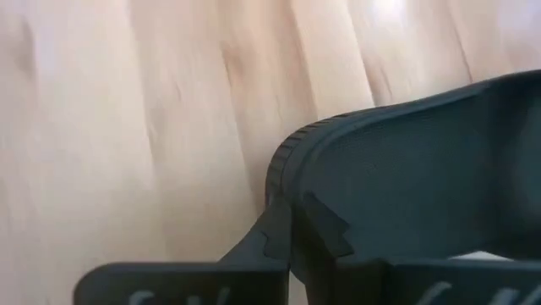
<question>How far does the camera sit from point (336, 228)?
(A) 0.7 in
(B) 1.1 in
(C) 1.8 in
(D) 2.9 in</question>
<answer>D</answer>
<question>Please give distance of point (477, 113) from point (336, 228).
(A) 6.9 in
(B) 4.9 in</question>
<answer>A</answer>
<question>Range to point (310, 38)?
(A) 4.9 in
(B) 10.4 in
(C) 3.4 in
(D) 7.1 in</question>
<answer>D</answer>
